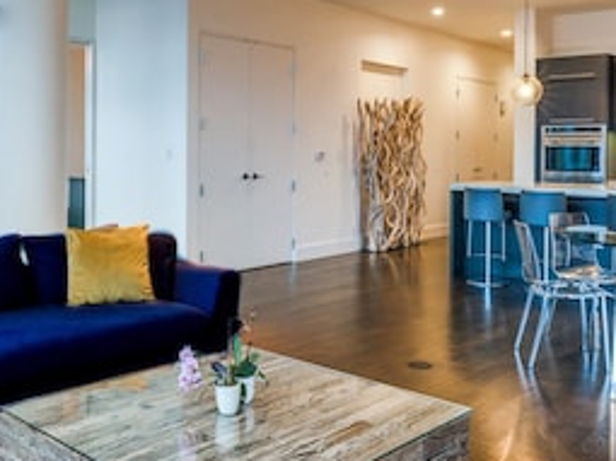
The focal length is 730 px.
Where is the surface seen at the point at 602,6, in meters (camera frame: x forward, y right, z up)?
(8.67, 3.52, 2.72)

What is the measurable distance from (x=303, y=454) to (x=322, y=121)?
6.38 m

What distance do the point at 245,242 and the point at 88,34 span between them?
9.56 ft

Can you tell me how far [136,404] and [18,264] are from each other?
1.61 m

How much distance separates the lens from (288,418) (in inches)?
102

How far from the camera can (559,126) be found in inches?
343

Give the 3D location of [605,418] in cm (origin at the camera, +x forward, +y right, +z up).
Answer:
(360, 139, -87)

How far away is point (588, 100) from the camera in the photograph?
27.7 feet

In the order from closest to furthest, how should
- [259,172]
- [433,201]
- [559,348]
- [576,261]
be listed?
[559,348], [576,261], [259,172], [433,201]

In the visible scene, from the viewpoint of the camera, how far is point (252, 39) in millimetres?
7343

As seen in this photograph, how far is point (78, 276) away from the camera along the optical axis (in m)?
3.93

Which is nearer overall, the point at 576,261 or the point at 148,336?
the point at 148,336

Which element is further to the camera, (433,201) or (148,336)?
(433,201)

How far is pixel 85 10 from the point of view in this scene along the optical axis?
307 inches

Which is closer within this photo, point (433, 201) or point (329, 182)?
point (329, 182)

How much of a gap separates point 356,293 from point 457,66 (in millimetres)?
5385

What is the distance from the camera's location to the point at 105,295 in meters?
3.92

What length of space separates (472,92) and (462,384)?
7.78 metres

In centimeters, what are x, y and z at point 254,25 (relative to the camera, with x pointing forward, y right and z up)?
(735, -56, 215)

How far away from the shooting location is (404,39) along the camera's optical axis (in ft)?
31.2

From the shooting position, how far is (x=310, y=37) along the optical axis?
8.09 metres

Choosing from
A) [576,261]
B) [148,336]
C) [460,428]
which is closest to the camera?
[460,428]

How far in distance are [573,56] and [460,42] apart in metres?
2.37
